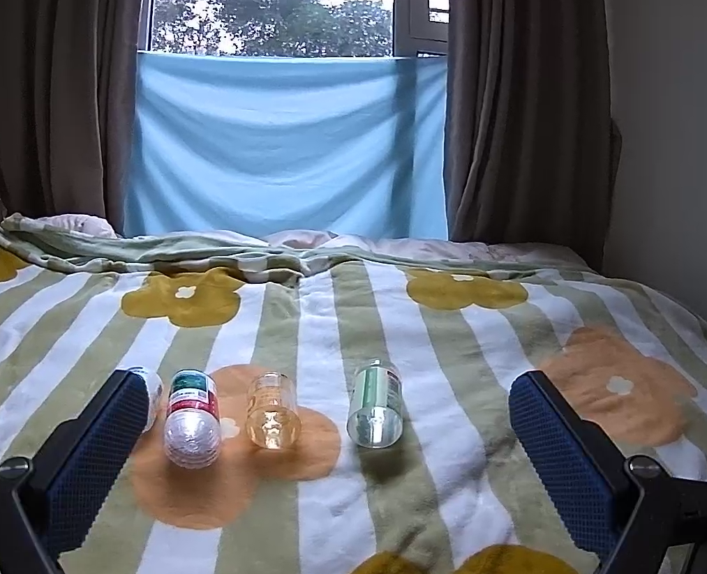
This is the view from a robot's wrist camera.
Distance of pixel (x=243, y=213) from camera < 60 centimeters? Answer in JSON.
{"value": false}
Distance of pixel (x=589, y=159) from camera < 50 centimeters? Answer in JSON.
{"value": false}
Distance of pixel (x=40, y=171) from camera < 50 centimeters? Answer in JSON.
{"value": false}
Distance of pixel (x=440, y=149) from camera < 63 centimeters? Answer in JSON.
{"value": false}
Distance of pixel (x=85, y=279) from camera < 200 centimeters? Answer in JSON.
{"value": true}
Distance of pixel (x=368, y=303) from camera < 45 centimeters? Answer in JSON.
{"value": false}
